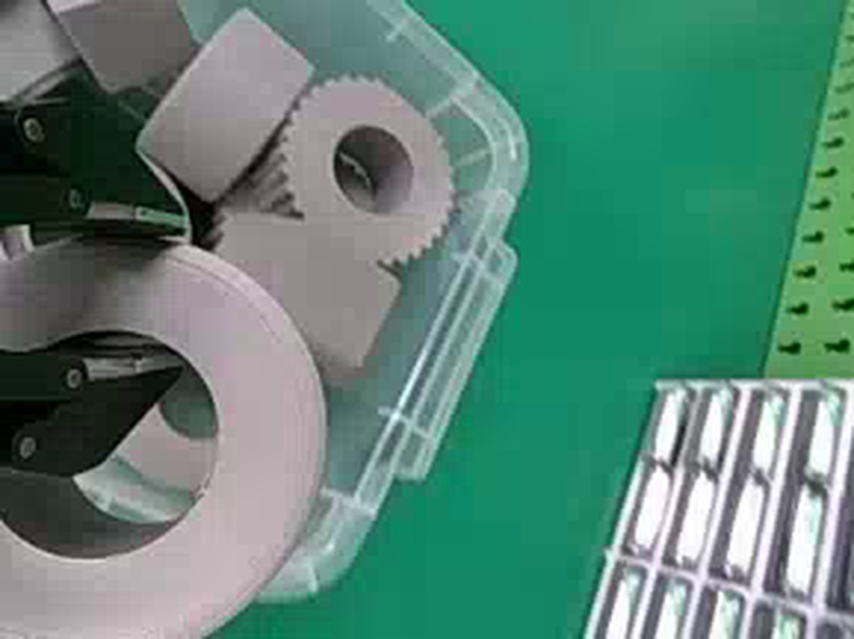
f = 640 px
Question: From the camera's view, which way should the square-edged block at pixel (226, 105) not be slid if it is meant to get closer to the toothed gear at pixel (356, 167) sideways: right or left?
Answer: left

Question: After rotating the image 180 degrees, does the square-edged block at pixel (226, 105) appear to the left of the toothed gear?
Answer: no

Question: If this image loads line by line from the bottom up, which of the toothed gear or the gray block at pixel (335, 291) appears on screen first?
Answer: the gray block

